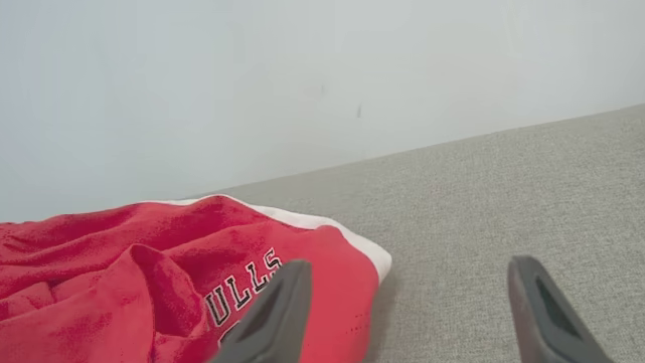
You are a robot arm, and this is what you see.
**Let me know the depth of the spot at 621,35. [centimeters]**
I'd estimate 50.6 cm.

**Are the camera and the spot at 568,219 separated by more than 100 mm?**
yes

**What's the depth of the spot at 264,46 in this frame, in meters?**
0.604 m.

